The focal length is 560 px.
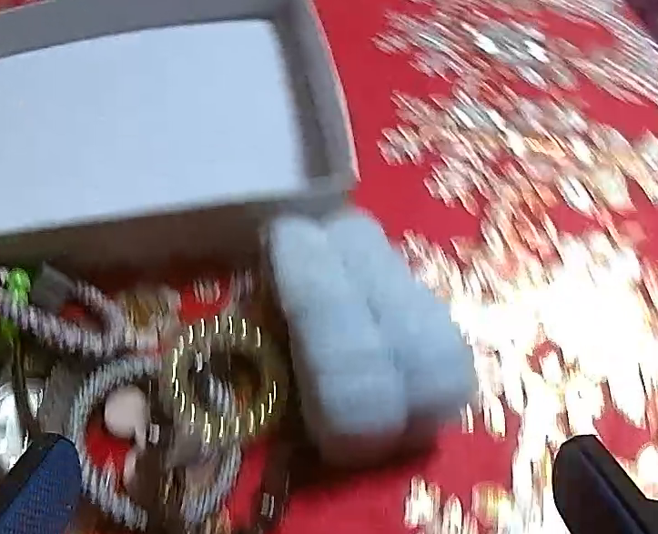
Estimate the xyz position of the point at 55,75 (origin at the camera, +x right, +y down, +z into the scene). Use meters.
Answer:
(-0.168, -0.120, 0.304)

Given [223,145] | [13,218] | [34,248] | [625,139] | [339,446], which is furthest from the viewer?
[625,139]

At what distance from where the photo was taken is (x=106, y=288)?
0.209m

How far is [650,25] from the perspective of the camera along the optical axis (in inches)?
54.84

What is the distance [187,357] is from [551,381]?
0.127m

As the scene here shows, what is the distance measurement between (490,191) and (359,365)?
133 mm

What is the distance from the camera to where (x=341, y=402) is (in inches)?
5.87

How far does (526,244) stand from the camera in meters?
0.231

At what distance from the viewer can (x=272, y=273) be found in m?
0.178

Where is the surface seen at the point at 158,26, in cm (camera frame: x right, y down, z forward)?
(-11.1, -16.0, 33.7)

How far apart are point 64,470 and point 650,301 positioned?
225 millimetres

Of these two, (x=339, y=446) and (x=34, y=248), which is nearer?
(x=339, y=446)

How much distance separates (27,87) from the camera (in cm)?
29.7

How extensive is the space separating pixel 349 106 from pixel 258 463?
0.189m

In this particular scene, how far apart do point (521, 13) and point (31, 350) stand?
389 millimetres

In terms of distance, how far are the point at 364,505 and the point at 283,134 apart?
176mm

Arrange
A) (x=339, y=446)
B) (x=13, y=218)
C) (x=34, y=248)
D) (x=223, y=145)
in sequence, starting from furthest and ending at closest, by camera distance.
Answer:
(x=223, y=145), (x=13, y=218), (x=34, y=248), (x=339, y=446)

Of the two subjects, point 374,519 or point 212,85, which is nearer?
point 374,519

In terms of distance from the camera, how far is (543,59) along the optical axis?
0.331 metres

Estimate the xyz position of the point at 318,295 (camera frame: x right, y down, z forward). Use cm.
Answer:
(-0.3, 0.8, 16.6)

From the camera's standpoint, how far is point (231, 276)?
0.215 metres

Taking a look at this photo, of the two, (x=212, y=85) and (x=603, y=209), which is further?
(x=212, y=85)

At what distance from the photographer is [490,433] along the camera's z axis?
7.00 inches
